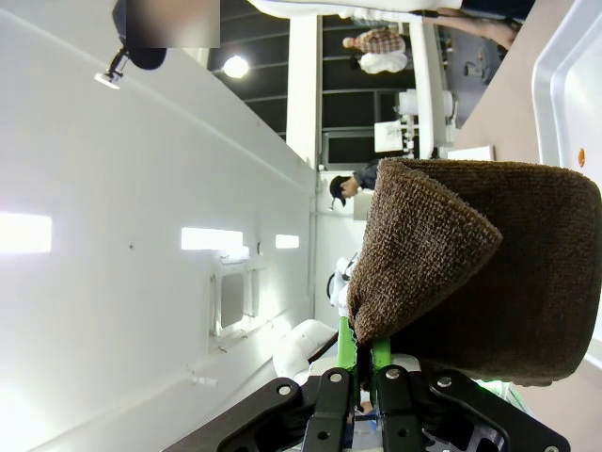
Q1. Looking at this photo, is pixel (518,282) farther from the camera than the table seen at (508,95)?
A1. Nope

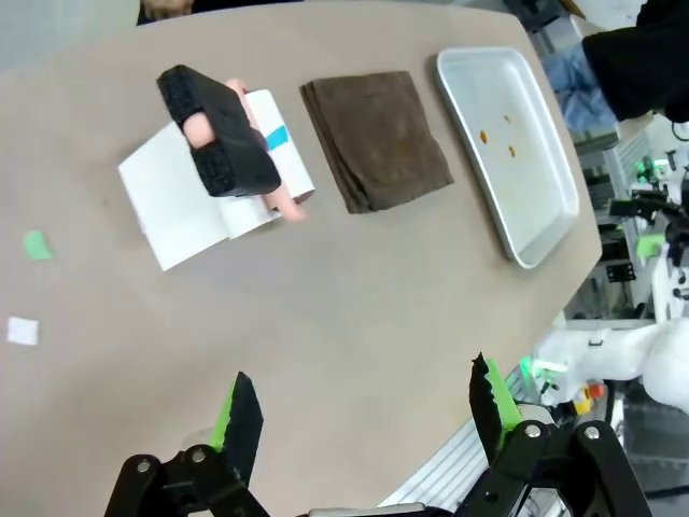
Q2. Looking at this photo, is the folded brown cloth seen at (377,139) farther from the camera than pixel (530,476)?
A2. Yep

